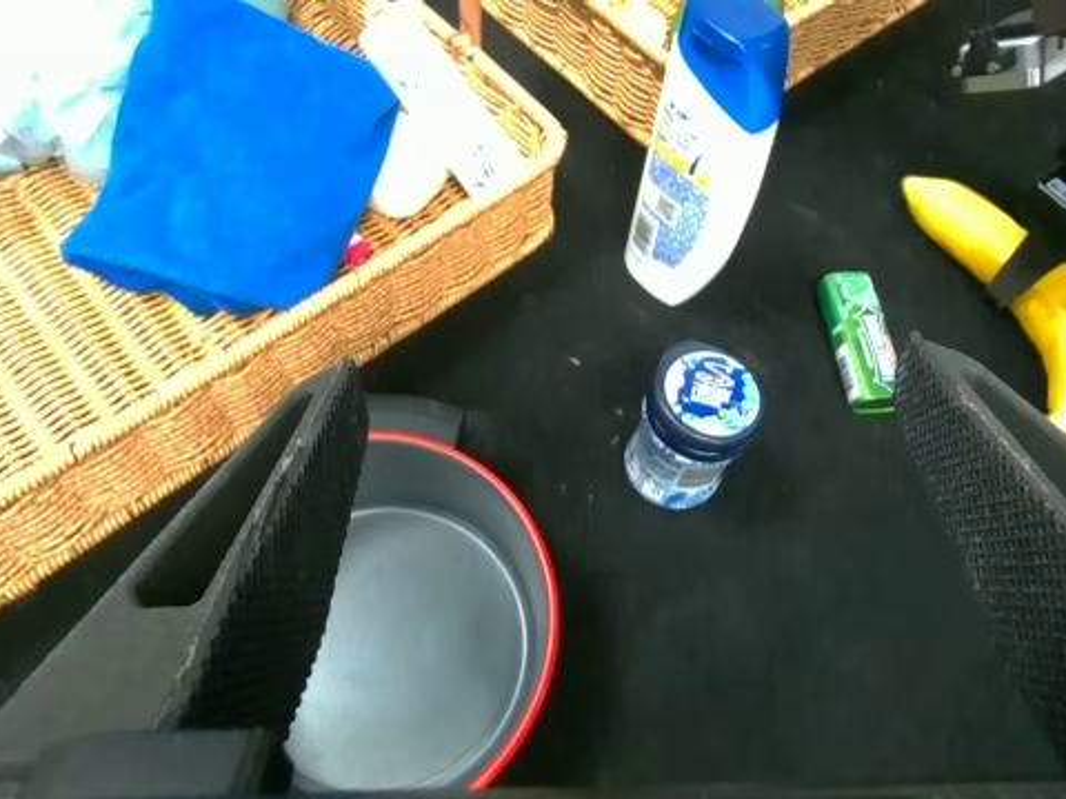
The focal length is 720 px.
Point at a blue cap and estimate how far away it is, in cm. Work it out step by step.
Pixel: (731, 45)
Edges: (691, 66), (787, 66)
Apparent span = 787 - 691 = 96 px
Real span: about 3.8 cm
Depth = focal length * real span / apparent span = 720 * 3.8 / 96 = 28.5 cm
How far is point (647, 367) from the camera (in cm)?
38.9
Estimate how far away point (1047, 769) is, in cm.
31.3
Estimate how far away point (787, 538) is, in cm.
35.1
